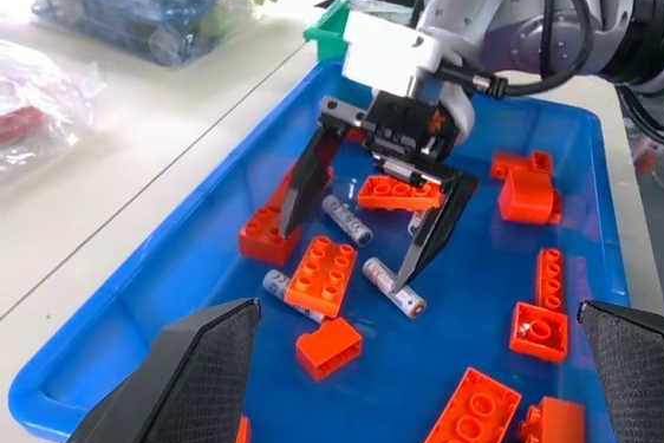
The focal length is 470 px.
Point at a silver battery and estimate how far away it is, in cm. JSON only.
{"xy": [376, 272], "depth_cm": 28.6}
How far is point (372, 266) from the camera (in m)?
0.29
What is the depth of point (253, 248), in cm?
29.8
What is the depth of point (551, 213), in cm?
34.2
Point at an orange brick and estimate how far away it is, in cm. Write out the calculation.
Position in the image: (319, 284)
Endpoints: (298, 267), (348, 284)
Span in the image = sqrt((348 - 298)^2 + (284 - 267)^2) = 53 px
Real span ≈ 3.0 cm
Distance = focal length * real span / span in the image = 470 * 3.0 / 53 = 26.6 cm
